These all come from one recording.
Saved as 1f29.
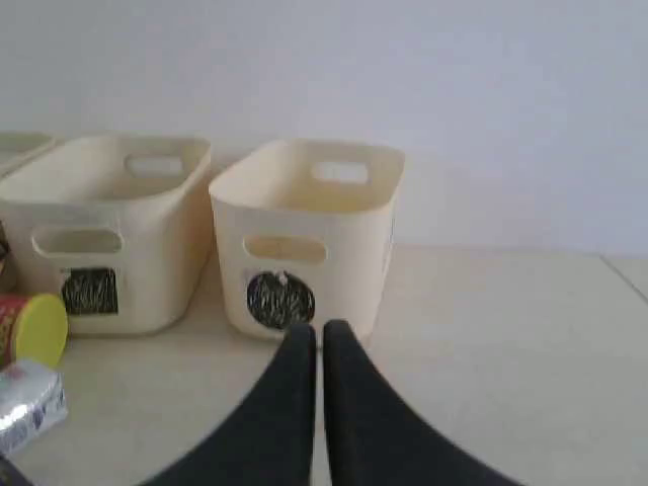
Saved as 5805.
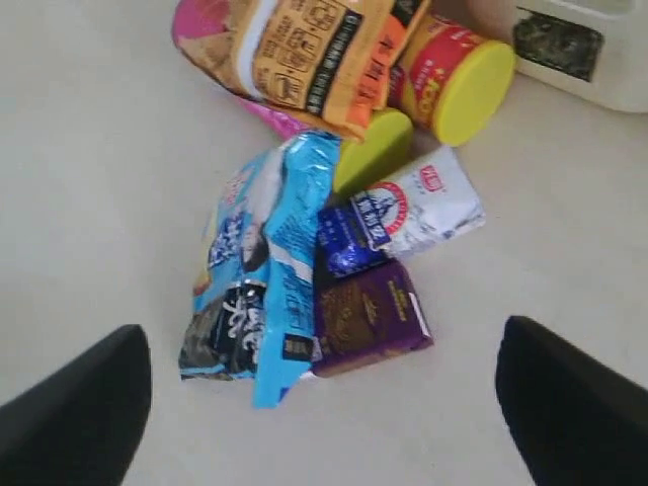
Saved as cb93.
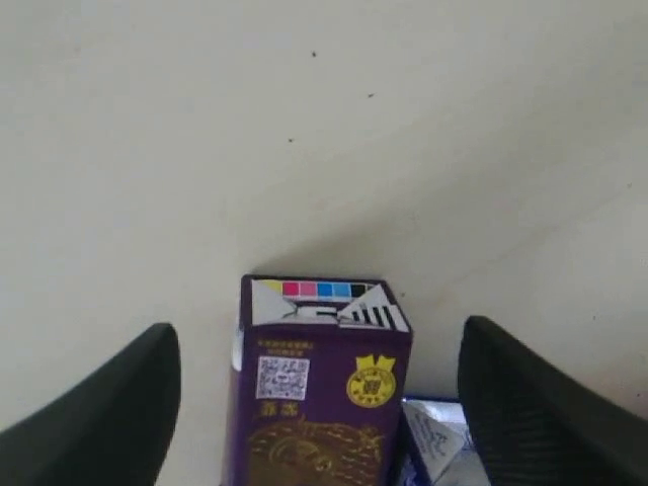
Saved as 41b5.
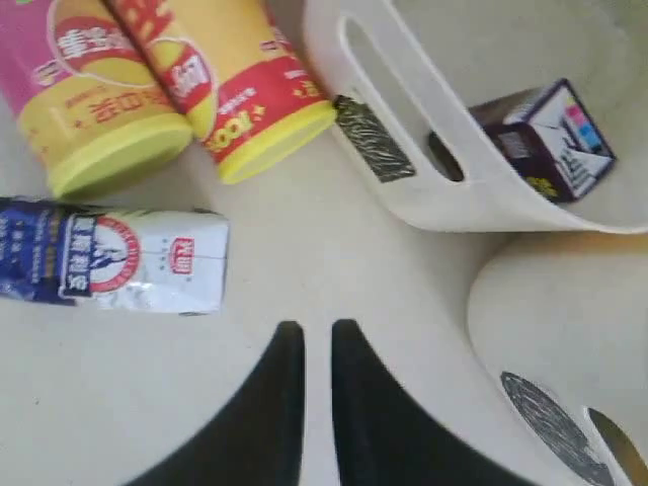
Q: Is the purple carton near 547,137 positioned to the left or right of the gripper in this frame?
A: Easy: right.
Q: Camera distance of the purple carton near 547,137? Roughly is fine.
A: Estimated at 23 cm.
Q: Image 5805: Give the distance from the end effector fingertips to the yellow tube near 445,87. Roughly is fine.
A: 22 cm from the fingertips.
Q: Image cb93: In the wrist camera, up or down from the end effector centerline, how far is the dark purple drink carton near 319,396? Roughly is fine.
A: Looks like 2 cm down.
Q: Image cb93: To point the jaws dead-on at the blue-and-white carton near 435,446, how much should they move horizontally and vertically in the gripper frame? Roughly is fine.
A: Move 4 cm right and 5 cm down to align with the blue-and-white carton near 435,446.
